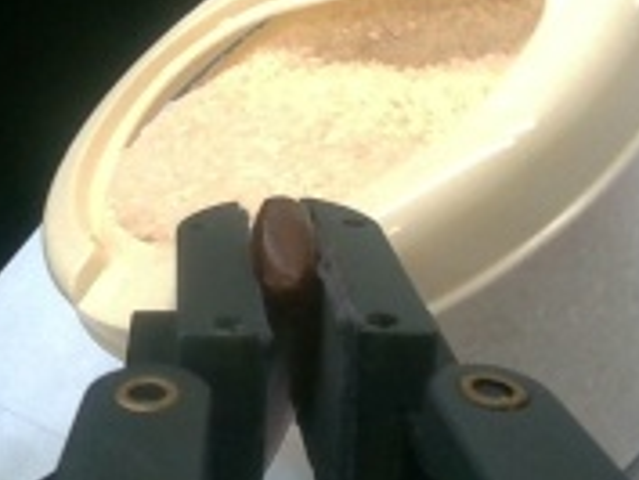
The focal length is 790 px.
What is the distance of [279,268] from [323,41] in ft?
0.683

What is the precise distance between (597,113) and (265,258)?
3.93 inches

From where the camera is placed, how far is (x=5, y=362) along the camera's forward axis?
490 mm

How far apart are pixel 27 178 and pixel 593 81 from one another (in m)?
1.215

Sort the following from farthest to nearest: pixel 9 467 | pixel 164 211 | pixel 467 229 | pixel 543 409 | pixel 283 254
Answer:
pixel 9 467 → pixel 164 211 → pixel 467 229 → pixel 283 254 → pixel 543 409

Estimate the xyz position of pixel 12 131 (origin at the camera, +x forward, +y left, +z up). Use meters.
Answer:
(1.229, 0.504, 0.178)

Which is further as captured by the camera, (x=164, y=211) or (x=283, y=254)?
(x=164, y=211)

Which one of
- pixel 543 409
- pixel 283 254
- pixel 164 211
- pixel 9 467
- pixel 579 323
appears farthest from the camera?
pixel 9 467

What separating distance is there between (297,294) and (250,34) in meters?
0.220

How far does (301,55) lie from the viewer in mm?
291

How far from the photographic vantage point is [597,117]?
0.172m

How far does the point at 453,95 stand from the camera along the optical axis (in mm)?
245

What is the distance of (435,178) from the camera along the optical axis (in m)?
0.167

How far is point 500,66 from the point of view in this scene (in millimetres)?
242

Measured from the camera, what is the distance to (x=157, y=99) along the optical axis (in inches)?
11.19

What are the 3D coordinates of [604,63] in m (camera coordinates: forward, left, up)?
(0.174, -0.059, 0.037)

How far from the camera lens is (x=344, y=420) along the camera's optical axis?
0.082 metres

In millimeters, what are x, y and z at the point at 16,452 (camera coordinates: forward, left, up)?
(420, 169, -119)

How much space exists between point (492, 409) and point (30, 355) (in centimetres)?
45.9

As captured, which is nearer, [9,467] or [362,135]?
[362,135]

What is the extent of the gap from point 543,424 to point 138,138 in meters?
0.222

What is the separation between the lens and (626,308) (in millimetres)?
211

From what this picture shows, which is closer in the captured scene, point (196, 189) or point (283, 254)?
point (283, 254)
